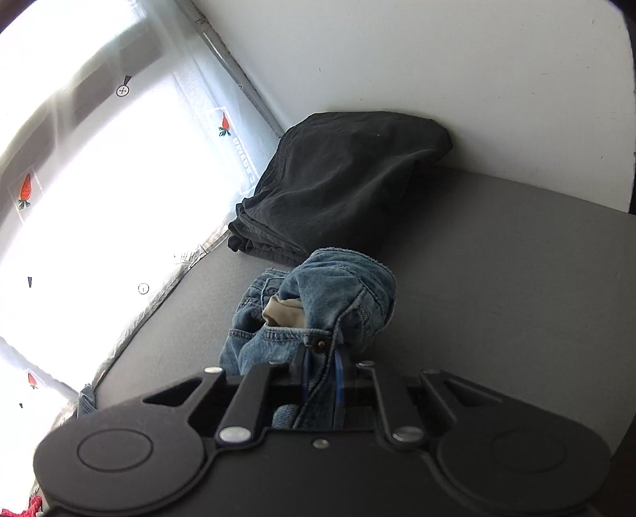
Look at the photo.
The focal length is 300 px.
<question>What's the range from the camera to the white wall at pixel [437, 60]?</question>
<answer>0.260 metres.</answer>
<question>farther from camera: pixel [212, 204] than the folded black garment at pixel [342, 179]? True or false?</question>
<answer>True.</answer>
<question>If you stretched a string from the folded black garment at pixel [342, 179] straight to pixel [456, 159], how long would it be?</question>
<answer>0.173 metres.</answer>
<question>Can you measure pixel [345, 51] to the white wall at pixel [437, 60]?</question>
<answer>0.147 metres.</answer>
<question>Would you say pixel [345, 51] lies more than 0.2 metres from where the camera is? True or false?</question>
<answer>True.</answer>
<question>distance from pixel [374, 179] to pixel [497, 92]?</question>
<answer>0.186 metres.</answer>
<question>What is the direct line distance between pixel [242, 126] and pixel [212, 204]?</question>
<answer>0.191 metres.</answer>
